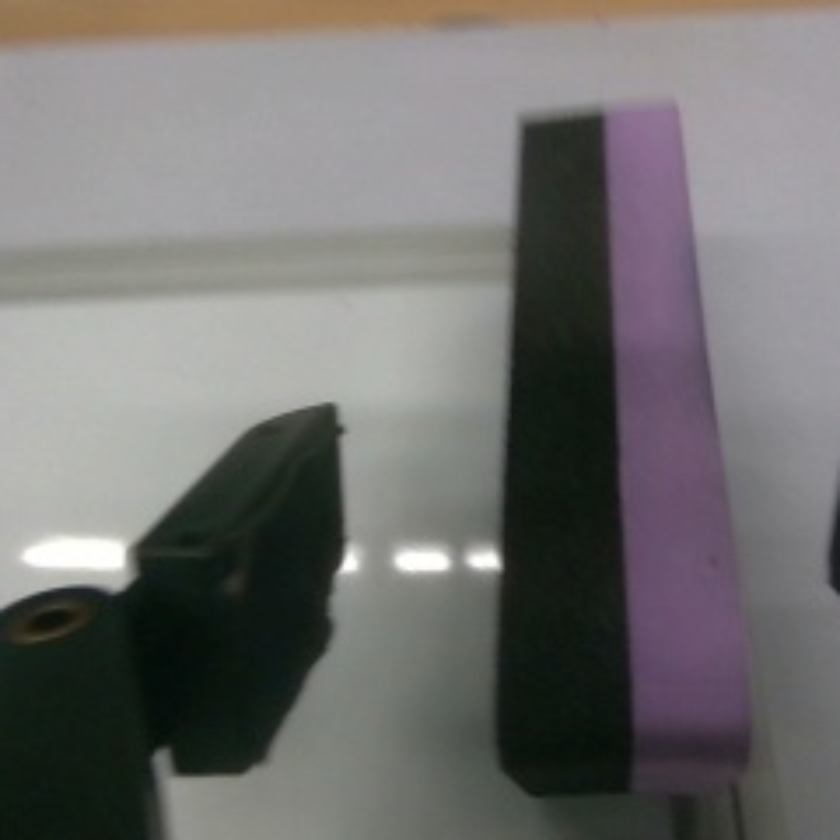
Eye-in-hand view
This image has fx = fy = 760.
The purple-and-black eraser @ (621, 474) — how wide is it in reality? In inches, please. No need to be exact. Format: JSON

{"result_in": 1}

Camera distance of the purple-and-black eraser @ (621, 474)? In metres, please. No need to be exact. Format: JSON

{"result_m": 0.10}

